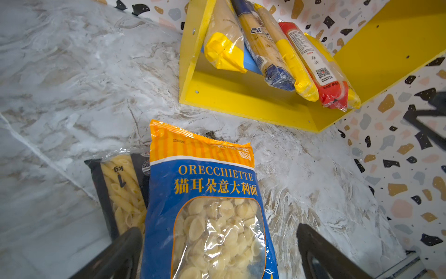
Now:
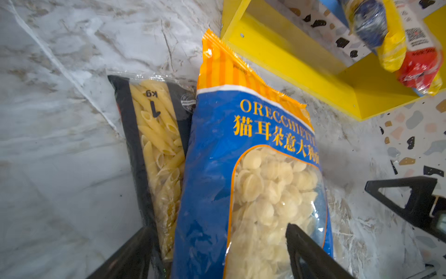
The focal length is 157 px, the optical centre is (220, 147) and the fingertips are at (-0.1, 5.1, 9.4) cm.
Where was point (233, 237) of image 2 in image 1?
[182, 271]
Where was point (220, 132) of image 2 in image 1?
[165, 194]
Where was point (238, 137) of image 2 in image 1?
[178, 195]
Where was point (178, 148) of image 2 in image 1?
[142, 207]
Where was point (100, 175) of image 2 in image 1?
[84, 240]
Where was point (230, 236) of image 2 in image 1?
[176, 272]
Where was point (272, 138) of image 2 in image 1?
[205, 189]
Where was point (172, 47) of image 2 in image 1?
[137, 118]
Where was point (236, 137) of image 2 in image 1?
[176, 196]
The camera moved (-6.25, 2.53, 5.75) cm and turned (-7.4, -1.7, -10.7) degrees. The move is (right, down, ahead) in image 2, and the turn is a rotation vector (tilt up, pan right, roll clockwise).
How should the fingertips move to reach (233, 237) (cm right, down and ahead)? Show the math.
Same point in image 1: (182, 271)
Lens distortion: small
Corrected for the turn = (182, 271) rotated by (7.4, 1.7, 10.7) degrees = (171, 233)
Parallax in x = 171 - 233 = -62 px
Pixels from centre = 171 - 220 = -49 px
Depth = (focal length × move right - pixels from centre × move ahead) / parallax = (157 × (-6.25) - (-49) × 5.75) / (-62) = (-981.25 - (-281.75)) / (-62) = -699.5 / (-62) = 11.3 cm
Right of the camera ≈ 0.9 cm
Down from the camera ≈ 6.1 cm
From the fingertips = (right, down, depth) - fingertips = (0.9, 6.1, 11.3) - (-0.1, 5.1, 9.4) = (1.0, 1.0, 1.9) cm
Would the fingertips close on that exact spot? maybe
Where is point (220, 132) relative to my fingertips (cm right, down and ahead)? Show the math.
Same point in image 1: (165, 194)
Lens distortion: small
Corrected for the turn = (165, 194) rotated by (7.4, 1.7, 10.7) degrees = (166, 162)
Parallax in x = 166 - 220 = -54 px
Pixels from centre = 166 - 220 = -54 px
Depth = (focal length × move right - pixels from centre × move ahead) / parallax = (157 × (-6.25) - (-54) × 5.75) / (-54) = (-981.25 - (-310.5)) / (-54) = -670.75 / (-54) = 12.4 cm
Right of the camera = (x - centre x) × depth / focal length = (220 - 220) × 12.4 / 157 = 0.0 cm
Down from the camera = (y - centre y) × depth / focal length = (132 - 147) × 12.4 / 157 = -1.2 cm
From the fingertips = (right, down, depth) - fingertips = (0.0, -1.2, 12.4) - (-0.1, 5.1, 9.4) = (0.1, -6.3, 3.0) cm
Would the fingertips close on that exact spot? no
